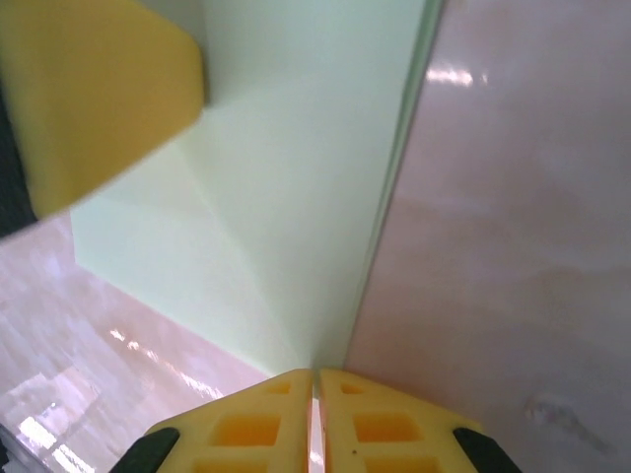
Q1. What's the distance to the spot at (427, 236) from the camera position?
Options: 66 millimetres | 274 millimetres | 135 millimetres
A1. 66 millimetres

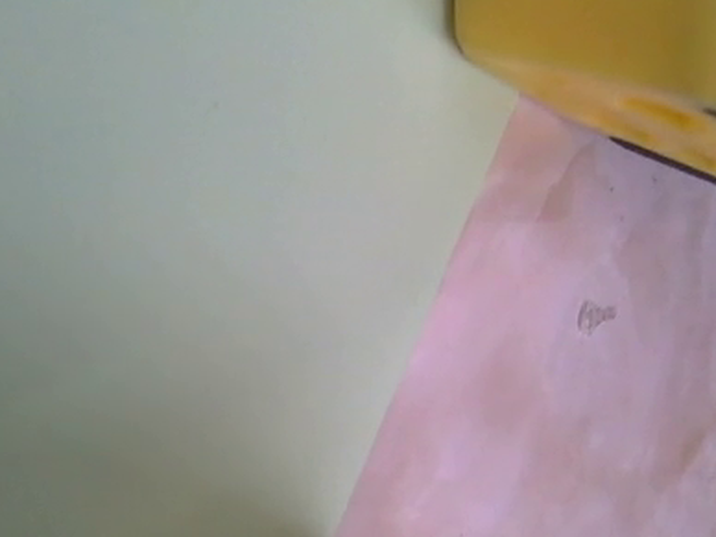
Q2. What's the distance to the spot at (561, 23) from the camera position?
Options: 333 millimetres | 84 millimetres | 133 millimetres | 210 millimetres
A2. 84 millimetres

